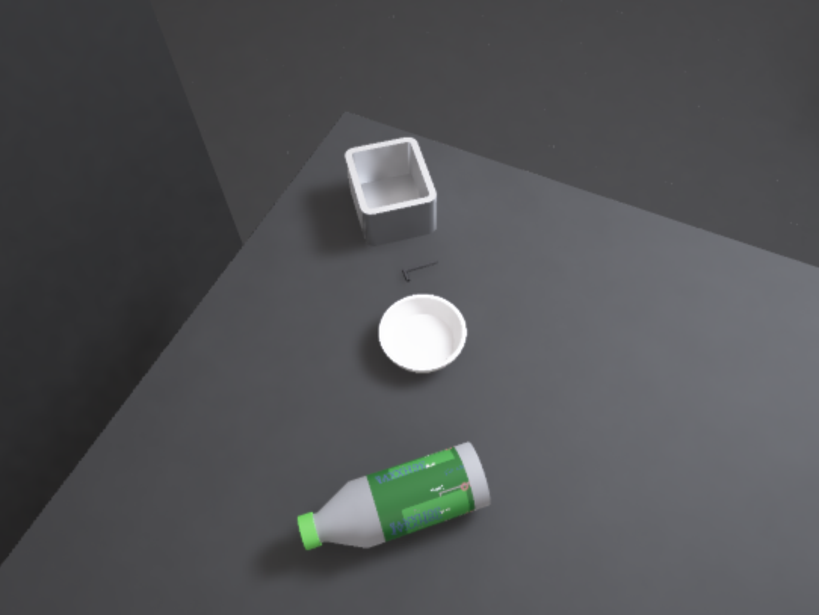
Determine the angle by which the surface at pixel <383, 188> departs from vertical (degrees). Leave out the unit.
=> 89
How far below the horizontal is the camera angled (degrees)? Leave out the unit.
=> 58
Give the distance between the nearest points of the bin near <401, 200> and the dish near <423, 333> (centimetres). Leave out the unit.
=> 9.6
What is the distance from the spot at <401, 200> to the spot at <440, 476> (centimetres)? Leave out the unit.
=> 37.7
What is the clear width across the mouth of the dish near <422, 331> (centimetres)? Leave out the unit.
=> 8.5
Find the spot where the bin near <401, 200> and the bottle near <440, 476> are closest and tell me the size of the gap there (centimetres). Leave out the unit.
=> 27.7
